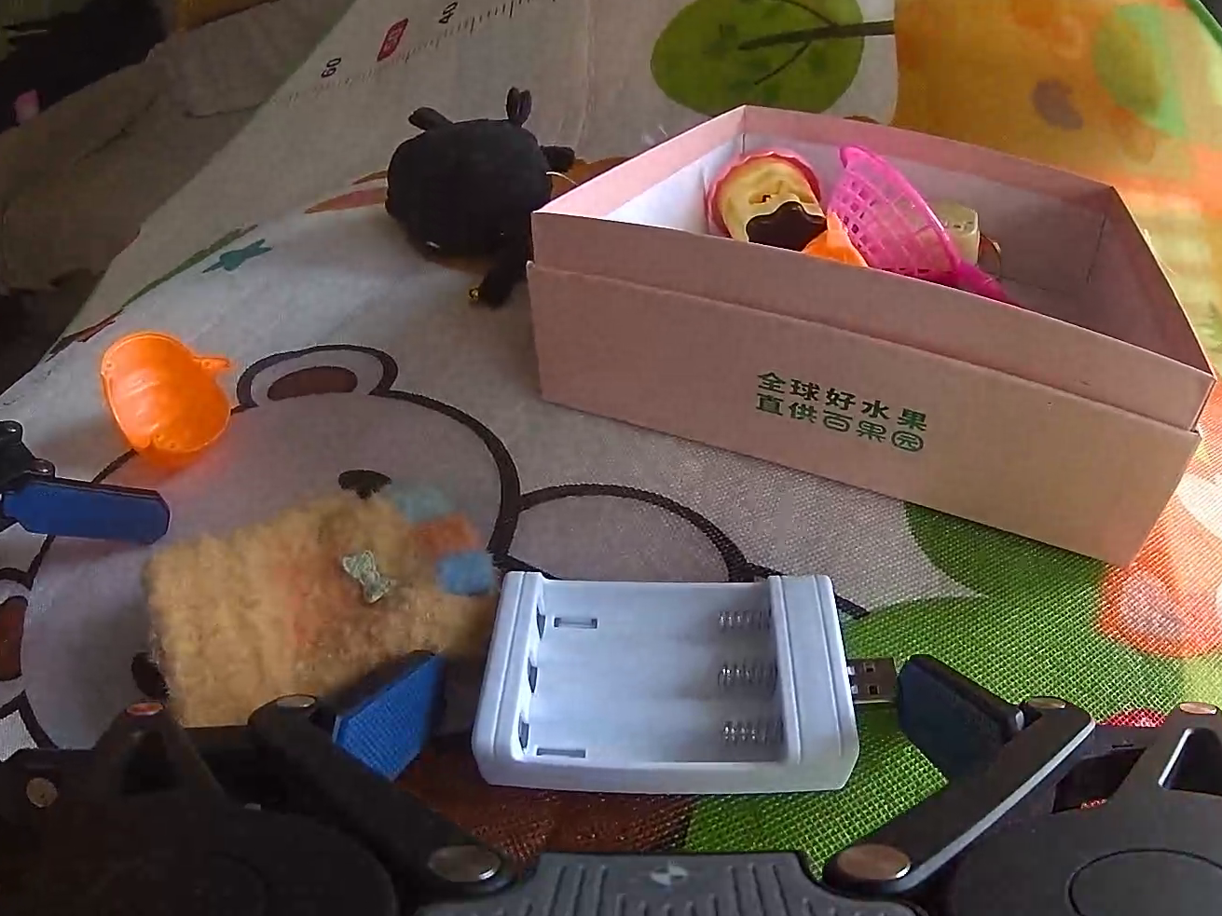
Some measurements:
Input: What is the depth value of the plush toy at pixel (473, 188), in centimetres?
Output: approx. 29.6 cm
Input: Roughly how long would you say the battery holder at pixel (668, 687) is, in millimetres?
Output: approx. 68 mm
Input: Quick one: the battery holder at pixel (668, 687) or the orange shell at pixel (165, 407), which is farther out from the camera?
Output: the orange shell
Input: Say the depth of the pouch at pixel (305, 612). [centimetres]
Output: approx. 14.7 cm
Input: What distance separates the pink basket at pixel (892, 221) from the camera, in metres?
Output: approx. 0.258 m
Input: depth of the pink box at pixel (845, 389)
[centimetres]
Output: approx. 17.9 cm
